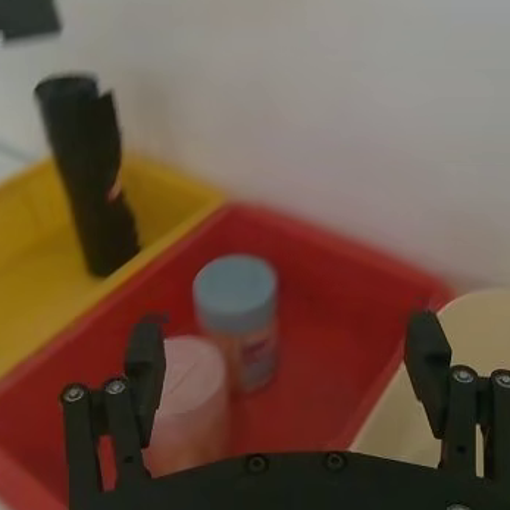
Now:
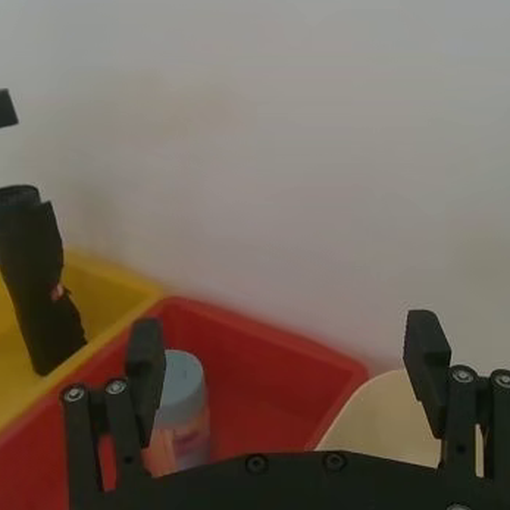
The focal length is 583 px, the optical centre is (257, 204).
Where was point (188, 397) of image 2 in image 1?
[258, 306]
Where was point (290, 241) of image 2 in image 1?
[372, 146]
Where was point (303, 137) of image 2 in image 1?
[402, 25]
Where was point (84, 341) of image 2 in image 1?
[139, 248]
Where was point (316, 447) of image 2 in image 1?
[401, 365]
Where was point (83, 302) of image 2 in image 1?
[137, 206]
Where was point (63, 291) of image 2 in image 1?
[119, 192]
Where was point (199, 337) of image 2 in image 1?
[262, 245]
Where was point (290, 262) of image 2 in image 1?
[370, 169]
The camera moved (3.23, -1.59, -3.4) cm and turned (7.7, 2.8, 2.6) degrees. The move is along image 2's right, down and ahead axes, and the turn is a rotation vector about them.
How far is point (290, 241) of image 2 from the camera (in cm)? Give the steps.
Match in image 1: (372, 146)
Lens distortion: small
With the camera's turn undone = (372, 146) rotated by (-7.7, -2.8, -2.6) degrees = (341, 220)
Shift in x = 341 - 290 = 51 px
Pixels from centre = 341 - 257 = 84 px
Depth = (focal length × move right - pixels from centre × move ahead) / shift = (583 × 3.23 - 84 × (-3.4)) / 51 = (1883.09 - (-285.6)) / 51 = 2168.69 / 51 = 42.5 cm
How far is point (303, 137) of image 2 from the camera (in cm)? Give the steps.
Match in image 1: (402, 25)
Lens distortion: small
With the camera's turn undone = (402, 25) rotated by (-7.7, -2.8, -2.6) degrees = (362, 104)
Shift in x = 362 - 303 = 59 px
Pixels from centre = 362 - 257 = 105 px
Depth = (focal length × move right - pixels from centre × move ahead) / shift = (583 × 3.23 - 105 × (-3.4)) / 59 = (1883.09 - (-357)) / 59 = 2240.09 / 59 = 38.0 cm
